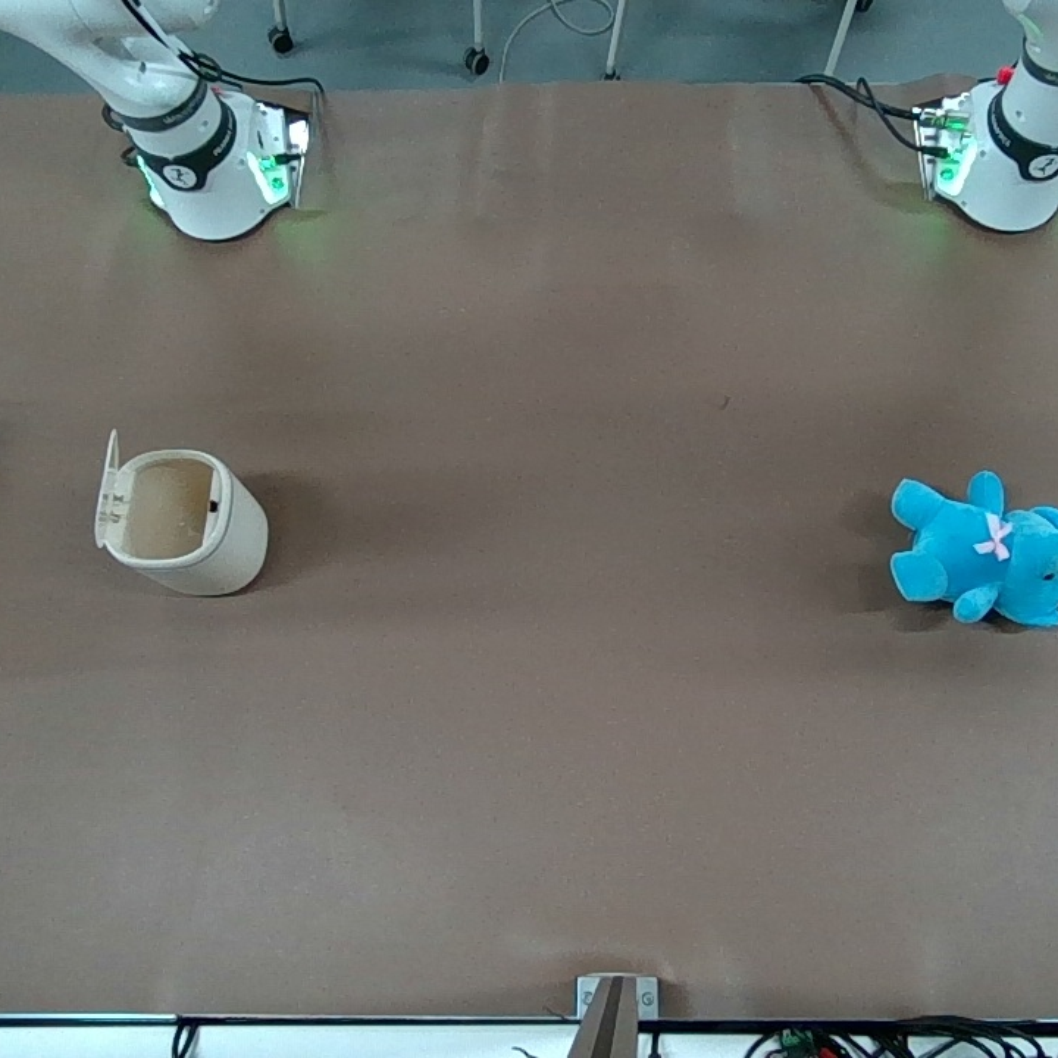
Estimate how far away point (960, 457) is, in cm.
116.1
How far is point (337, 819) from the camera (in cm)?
103.0
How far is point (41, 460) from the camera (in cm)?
118.1
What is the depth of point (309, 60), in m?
2.44
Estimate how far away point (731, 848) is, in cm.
101.0
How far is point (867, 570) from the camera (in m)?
1.11
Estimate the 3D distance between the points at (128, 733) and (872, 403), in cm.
94.2
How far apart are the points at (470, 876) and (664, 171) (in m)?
0.92
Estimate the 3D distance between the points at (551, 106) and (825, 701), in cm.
89.0
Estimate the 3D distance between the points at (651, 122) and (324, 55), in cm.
148.6
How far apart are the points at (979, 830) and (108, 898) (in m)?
0.91
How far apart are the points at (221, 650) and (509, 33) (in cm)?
197.4
